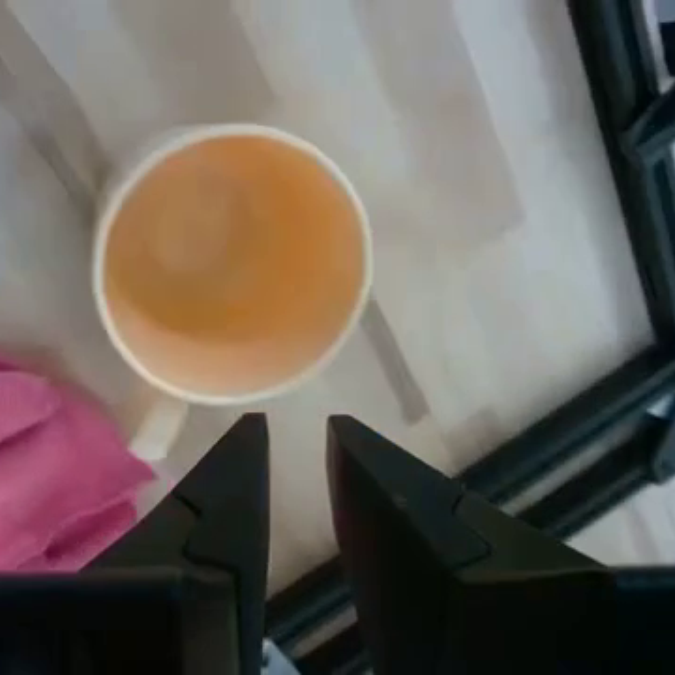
What's the camera's distance to the mug? Tell me briefly. -> The camera is 27.4 centimeters from the mug.
How much is the width of the mug? Tell me briefly. -> It's about 8.5 centimeters across.
